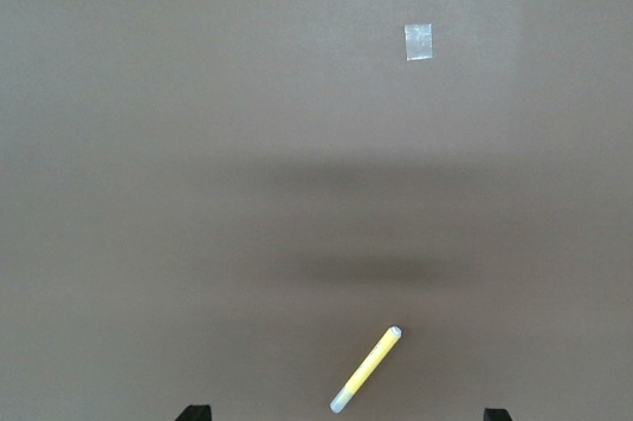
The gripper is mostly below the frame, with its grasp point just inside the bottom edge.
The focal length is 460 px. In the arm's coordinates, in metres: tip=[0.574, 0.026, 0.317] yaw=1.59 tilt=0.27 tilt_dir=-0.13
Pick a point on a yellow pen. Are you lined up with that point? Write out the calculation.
Yellow pen: pixel (365, 369)
Spot straight below the gripper: (379, 195)
Offset right in the picture ≈ -0.020 m
Offset up in the picture ≈ -0.202 m
Picture right, in the arm's axes = (cos(yaw), sin(yaw)) = (cos(1.59), sin(1.59)) = (-0.019, 1.000)
Picture up, in the arm's axes = (-sin(yaw), cos(yaw)) = (-1.000, -0.019)
Move = offset right × picture right + offset up × picture up = -0.020 × (-0.019, 1.000) + (-0.202) × (-1.000, -0.019) = (0.202, -0.016) m
Target = tip + move = (0.574, 0.026) + (0.202, -0.016) = (0.776, 0.010) m
Distance to move = √(0.202² + (-0.016)²) = 0.203 m
Lined up (within 0.02 m)? 0.203 ≥ 0.02, so no
